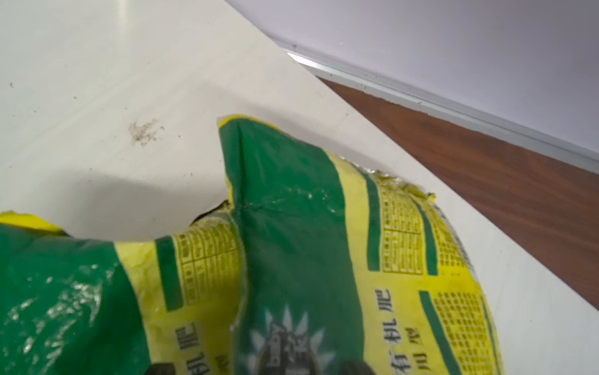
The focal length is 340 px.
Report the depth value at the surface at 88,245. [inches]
~3.5 inches
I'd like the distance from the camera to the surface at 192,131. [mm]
~181 millimetres
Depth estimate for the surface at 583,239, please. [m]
~0.388 metres
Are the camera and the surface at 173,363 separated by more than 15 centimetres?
Nope
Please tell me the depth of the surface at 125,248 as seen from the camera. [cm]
~9.0 centimetres
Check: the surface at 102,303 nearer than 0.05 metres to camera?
Nope
